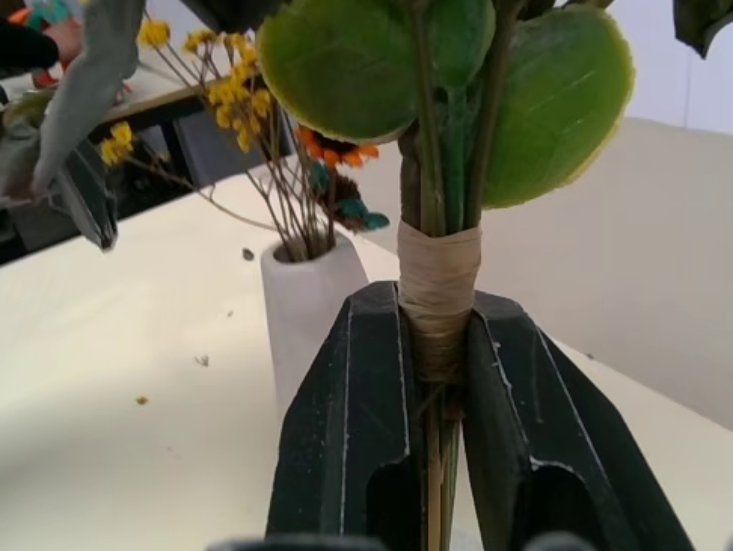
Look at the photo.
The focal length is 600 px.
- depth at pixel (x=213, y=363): 45.3 cm
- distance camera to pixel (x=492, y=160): 7.8 cm
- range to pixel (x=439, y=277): 8.0 cm
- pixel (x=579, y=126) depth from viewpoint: 7.7 cm
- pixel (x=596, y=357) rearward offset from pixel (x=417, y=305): 30.8 cm
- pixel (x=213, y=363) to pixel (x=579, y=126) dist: 41.2 cm
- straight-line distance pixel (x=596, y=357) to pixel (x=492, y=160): 34.7 cm
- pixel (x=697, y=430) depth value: 32.7 cm
